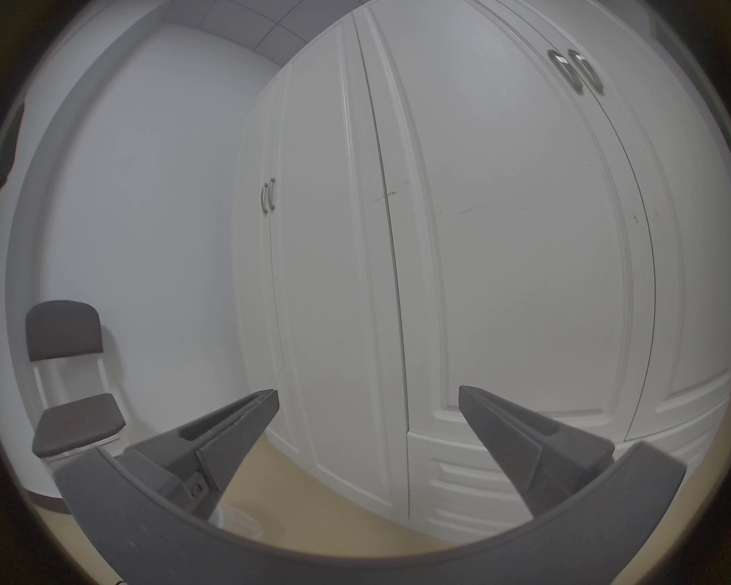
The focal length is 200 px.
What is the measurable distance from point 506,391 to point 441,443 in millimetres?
155

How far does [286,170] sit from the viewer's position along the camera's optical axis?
1.618 feet

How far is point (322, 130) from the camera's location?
0.398 m

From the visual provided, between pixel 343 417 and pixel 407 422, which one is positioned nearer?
pixel 407 422

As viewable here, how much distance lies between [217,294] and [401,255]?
3.356 feet

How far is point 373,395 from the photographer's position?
0.367m

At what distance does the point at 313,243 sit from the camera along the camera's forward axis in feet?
1.434

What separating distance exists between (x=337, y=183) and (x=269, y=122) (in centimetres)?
56.2

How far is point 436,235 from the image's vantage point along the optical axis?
0.274m

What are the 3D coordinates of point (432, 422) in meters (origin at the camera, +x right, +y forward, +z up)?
(0.117, 0.296, -0.227)

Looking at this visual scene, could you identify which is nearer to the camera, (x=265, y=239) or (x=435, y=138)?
(x=435, y=138)

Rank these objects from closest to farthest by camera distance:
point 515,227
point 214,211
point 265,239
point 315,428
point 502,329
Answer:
point 515,227 < point 502,329 < point 315,428 < point 265,239 < point 214,211

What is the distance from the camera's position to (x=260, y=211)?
1.953ft

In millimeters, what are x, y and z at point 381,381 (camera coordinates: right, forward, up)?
(31, 354, -168)

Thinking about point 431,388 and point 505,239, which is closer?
point 505,239

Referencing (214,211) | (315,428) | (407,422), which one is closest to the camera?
(407,422)

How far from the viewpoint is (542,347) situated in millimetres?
194

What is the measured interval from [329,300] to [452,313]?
25.0 cm

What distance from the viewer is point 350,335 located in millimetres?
390

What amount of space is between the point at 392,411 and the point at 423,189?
1.292 feet

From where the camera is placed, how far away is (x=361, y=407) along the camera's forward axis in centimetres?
38.9

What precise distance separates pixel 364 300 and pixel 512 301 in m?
0.239

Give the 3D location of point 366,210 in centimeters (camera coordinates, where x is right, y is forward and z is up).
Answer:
(0.2, 34.3, 14.8)
